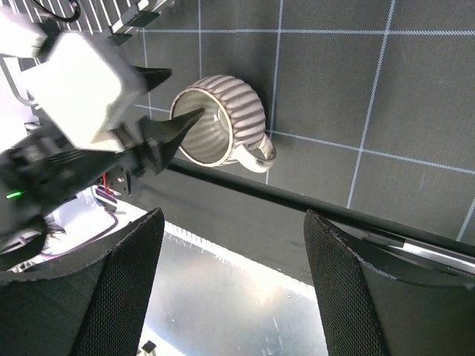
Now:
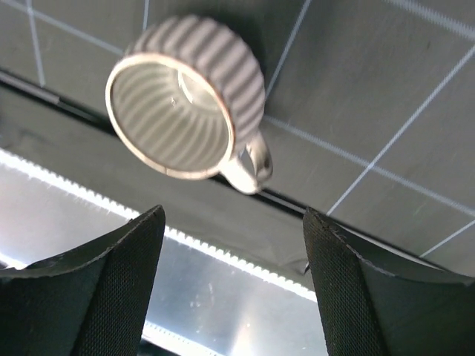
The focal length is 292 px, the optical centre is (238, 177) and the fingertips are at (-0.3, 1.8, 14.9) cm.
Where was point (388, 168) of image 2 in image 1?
[375, 148]
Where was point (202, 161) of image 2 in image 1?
[219, 154]
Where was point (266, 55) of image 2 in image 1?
[265, 91]
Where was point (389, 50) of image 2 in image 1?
[333, 60]
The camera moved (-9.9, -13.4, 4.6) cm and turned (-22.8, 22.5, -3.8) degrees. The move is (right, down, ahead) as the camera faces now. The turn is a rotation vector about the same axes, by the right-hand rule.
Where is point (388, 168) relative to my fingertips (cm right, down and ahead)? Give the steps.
Same point in image 1: (375, 148)
Lens distortion: small
Without the rotation = (375, 148) rotated by (22.8, -22.5, 3.8) degrees = (264, 34)
Shift in y = 34 - 168 = -134 px
Pixels from centre = 34 - 177 = -143 px
Depth = (focal length × move down - pixels from centre × move ahead) / shift = (292 × (-13.4) - (-143) × 4.6) / (-134) = (-3912.8 - (-657.8)) / (-134) = -3255 / (-134) = 24.3 cm
Right of the camera = (x - centre x) × depth / focal length = (388 - 238) × 24.3 / 292 = 12.5 cm
Down from the camera = (y - centre y) × depth / focal length = (168 - 177) × 24.3 / 292 = -0.7 cm
From the fingertips = (right, down, depth) - fingertips = (12.5, -0.7, 24.3) - (-0.3, 1.8, 14.9) = (12.8, -2.5, 9.4) cm
Between the fingers? no
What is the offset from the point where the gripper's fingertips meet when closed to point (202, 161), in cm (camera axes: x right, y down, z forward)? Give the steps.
Same point in image 1: (219, 154)
Lens distortion: small
Without the rotation = (219, 154) rotated by (22.8, -22.5, 3.8) degrees = (88, 7)
Shift in y = 7 - 161 = -154 px
Pixels from centre = 7 - 177 = -170 px
Depth = (focal length × move down - pixels from centre × move ahead) / shift = (292 × (-13.4) - (-170) × 4.6) / (-154) = (-3912.8 - (-782)) / (-154) = -3130.8 / (-154) = 20.3 cm
Right of the camera = (x - centre x) × depth / focal length = (202 - 238) × 20.3 / 292 = -2.5 cm
Down from the camera = (y - centre y) × depth / focal length = (161 - 177) × 20.3 / 292 = -1.1 cm
From the fingertips = (right, down, depth) - fingertips = (-2.5, -1.1, 20.3) - (-0.3, 1.8, 14.9) = (-2.2, -2.9, 5.4) cm
Between the fingers? no
